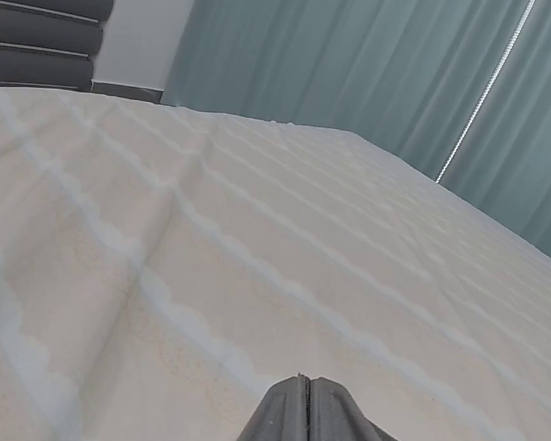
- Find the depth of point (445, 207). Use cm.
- I'd estimate 72.0 centimetres.
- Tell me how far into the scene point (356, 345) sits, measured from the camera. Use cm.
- Maybe 20.3 centimetres.
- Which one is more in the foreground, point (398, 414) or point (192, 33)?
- Point (398, 414) is closer.
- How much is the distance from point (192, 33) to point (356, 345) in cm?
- Approximately 218.9 centimetres.
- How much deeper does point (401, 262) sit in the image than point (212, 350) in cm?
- About 18.4 centimetres further away.
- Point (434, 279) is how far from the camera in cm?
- I'd estimate 34.0 centimetres.
